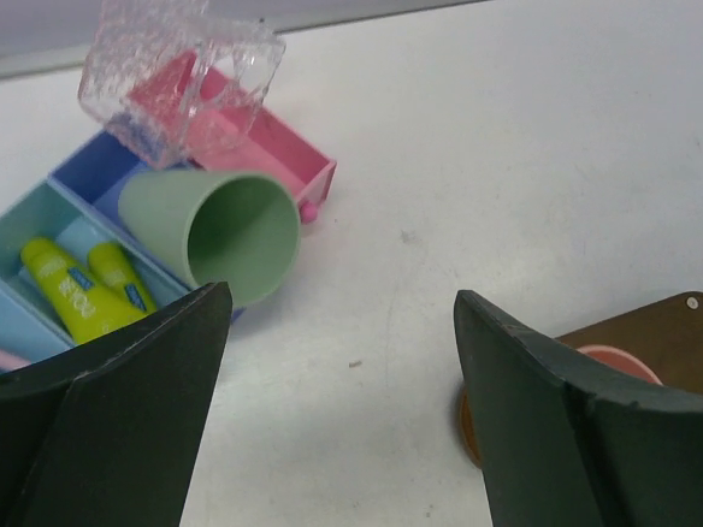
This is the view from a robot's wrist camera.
**From this vantage point, how far off is the green cup? Measure in centimetres.**
35.1 cm

**Which way should the end effector shift to line up with the green cup, left or right?**
left

